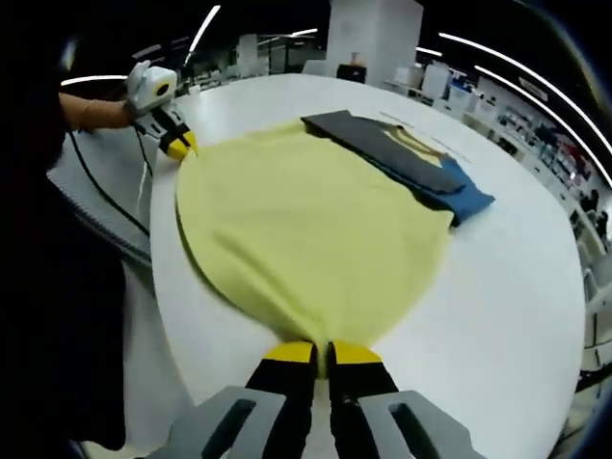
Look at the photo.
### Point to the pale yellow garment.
[302, 225]

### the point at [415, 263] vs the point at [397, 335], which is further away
point at [415, 263]

